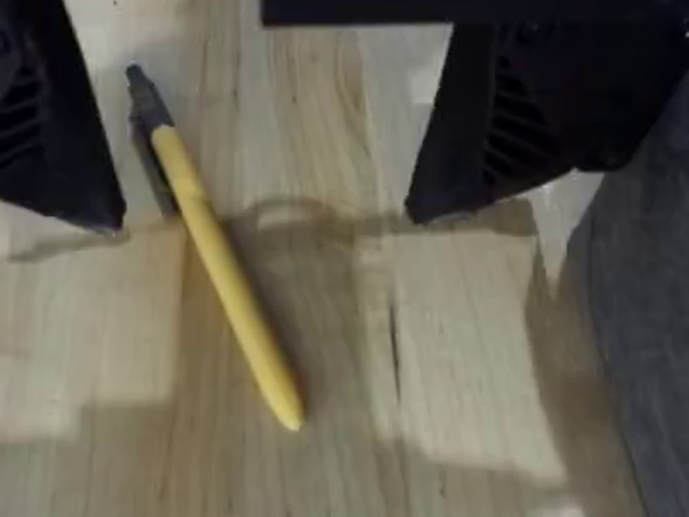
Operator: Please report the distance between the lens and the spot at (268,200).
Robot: ~8.4 in.
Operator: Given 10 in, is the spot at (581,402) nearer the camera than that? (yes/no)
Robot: Yes.
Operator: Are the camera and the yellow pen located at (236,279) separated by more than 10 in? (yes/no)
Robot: No.
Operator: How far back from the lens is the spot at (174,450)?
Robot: ~7.1 in.
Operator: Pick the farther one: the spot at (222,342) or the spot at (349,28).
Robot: The spot at (349,28).
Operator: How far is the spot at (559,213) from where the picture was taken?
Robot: ~8.3 in.
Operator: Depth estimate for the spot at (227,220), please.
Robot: ~8.2 in.
